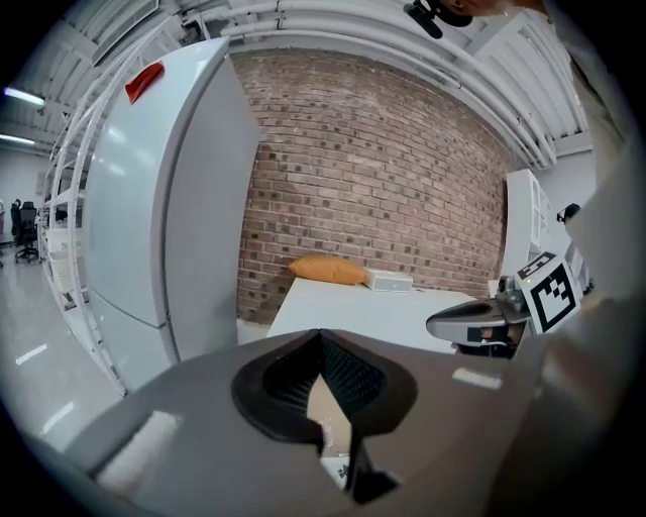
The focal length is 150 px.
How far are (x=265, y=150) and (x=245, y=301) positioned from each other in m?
0.925

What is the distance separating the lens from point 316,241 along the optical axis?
33.58 inches

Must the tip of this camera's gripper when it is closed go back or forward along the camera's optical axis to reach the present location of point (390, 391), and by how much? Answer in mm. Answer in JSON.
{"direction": "back", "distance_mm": 69}

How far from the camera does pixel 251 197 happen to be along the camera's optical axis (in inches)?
31.35

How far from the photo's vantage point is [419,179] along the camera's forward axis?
0.836m

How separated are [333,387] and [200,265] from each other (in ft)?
1.836

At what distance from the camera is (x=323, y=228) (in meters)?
0.845

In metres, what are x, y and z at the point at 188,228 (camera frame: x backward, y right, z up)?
(-0.356, -0.382, 0.081)

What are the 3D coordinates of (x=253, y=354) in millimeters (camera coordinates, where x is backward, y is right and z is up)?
(-62, -32, -47)

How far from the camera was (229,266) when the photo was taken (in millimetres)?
678

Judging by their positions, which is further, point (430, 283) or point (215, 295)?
point (430, 283)

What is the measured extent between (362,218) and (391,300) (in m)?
0.479

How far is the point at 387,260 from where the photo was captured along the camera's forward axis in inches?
35.11

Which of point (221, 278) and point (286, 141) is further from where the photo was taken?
point (286, 141)

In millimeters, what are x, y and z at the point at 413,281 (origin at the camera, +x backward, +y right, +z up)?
(-924, 625, -166)

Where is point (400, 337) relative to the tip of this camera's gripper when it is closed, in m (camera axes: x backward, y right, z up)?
(-0.238, 0.203, -0.162)

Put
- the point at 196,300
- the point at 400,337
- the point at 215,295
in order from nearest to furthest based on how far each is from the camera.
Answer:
the point at 400,337
the point at 196,300
the point at 215,295

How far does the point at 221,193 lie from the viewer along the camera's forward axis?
49.7cm

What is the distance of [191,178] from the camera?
318mm

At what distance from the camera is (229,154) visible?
470mm

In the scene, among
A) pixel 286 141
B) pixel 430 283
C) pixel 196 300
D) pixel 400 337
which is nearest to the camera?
pixel 400 337

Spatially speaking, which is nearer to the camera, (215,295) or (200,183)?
(200,183)

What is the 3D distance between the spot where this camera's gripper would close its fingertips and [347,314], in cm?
36.5

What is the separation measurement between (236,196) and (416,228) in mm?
1040

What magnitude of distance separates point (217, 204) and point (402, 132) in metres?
1.178

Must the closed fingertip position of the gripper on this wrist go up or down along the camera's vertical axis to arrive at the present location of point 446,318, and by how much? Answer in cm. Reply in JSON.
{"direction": "down", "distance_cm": 2.6}

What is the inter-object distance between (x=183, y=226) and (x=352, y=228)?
0.773 m
